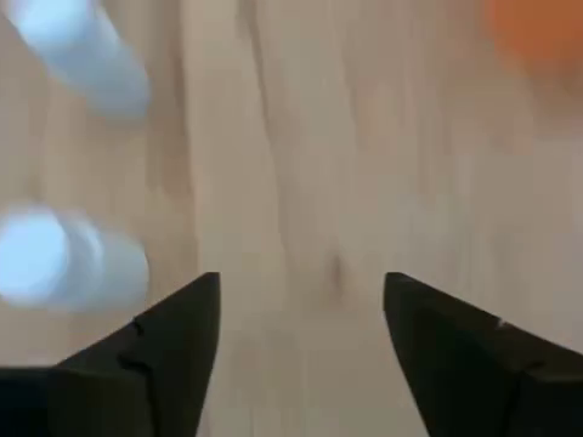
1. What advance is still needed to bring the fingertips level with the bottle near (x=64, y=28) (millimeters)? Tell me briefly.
94 millimetres from the fingertips.
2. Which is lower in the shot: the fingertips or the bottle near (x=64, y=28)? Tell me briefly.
The fingertips are lower in the shot.
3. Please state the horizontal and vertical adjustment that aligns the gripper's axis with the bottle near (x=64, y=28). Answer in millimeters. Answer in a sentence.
It's 98 millimetres left and 75 millimetres up.
